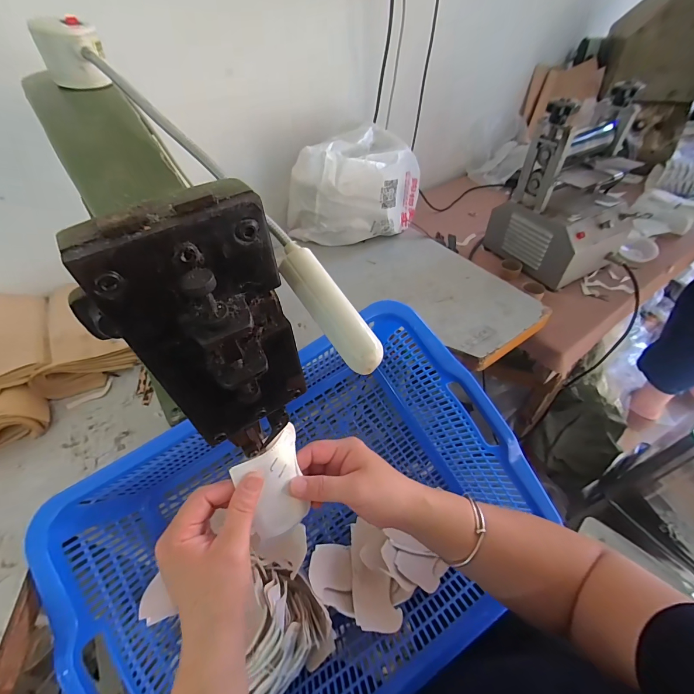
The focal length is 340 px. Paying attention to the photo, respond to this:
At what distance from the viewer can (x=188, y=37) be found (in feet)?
1.812

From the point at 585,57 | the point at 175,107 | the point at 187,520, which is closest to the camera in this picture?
the point at 187,520

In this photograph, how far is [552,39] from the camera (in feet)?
3.254

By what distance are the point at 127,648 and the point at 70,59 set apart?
56.8 centimetres

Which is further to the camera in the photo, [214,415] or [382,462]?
[382,462]

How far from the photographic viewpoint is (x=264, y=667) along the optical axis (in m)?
0.415

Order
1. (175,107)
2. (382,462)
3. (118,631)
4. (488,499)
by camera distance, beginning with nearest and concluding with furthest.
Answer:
(382,462)
(118,631)
(488,499)
(175,107)

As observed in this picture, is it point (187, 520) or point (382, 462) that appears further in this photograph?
point (382, 462)

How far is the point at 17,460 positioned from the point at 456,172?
1214 millimetres

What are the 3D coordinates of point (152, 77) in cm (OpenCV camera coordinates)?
(-32.4, -45.0, 56.3)

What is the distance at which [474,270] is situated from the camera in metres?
0.644

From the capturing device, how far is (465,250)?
2.549ft

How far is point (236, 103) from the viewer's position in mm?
630

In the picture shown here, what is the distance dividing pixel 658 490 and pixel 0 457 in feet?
4.039

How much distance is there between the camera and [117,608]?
0.404m

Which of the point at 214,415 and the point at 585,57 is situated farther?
the point at 585,57

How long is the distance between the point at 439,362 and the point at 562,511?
2.669 ft

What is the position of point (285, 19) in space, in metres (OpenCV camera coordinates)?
(-0.106, -0.561, 0.577)

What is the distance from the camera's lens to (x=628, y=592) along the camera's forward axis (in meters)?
0.276

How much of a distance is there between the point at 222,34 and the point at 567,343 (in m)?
0.794

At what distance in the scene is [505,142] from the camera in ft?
3.306

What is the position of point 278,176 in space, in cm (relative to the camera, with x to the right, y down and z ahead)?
(-15.0, -37.4, 74.1)

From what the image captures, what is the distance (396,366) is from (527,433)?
0.583 metres
